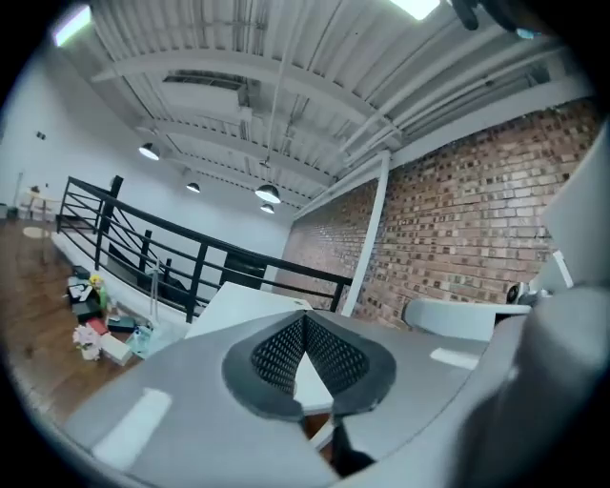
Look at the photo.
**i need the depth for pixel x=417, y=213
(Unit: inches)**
~41.7 in.

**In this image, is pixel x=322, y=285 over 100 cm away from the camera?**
Yes.

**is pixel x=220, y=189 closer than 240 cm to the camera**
No.

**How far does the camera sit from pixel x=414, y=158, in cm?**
~120.4 cm.

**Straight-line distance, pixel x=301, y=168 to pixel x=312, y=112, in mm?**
~1384 mm.

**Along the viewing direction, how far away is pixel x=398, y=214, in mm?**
~1273 mm.

